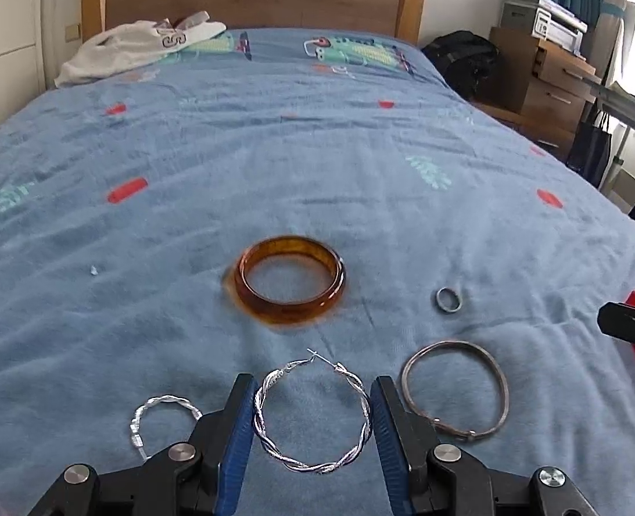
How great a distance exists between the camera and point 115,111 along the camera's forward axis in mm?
554

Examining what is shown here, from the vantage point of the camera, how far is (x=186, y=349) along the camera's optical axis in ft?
0.63

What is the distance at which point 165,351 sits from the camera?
0.19m

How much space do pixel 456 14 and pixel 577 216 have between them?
161.0 centimetres

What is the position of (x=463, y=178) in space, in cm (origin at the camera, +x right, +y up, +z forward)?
(19.1, 10.7, 43.8)

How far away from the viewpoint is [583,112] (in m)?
1.46

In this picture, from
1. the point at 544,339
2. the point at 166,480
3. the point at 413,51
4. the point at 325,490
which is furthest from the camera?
the point at 413,51

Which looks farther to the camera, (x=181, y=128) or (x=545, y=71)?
(x=545, y=71)

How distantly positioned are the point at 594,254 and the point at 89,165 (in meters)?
0.63

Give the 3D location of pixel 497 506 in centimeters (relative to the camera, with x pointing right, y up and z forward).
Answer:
(3.9, -5.2, 5.6)

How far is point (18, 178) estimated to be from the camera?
35.5cm

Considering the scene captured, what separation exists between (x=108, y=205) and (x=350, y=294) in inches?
9.60

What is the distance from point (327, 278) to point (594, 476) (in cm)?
23.0

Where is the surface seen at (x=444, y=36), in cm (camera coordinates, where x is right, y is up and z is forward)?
(61.2, 109.3, 143.1)

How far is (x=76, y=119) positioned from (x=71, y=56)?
1.26 metres

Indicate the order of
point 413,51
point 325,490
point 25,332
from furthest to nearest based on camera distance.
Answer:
1. point 413,51
2. point 25,332
3. point 325,490

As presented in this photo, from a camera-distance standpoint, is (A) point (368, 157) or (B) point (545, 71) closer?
(A) point (368, 157)

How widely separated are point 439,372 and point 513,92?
1.80 m

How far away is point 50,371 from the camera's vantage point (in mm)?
162

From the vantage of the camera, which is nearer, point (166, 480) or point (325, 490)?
point (166, 480)

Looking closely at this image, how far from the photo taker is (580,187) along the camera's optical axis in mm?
539

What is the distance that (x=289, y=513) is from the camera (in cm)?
13.2

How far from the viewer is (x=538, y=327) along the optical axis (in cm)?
23.5
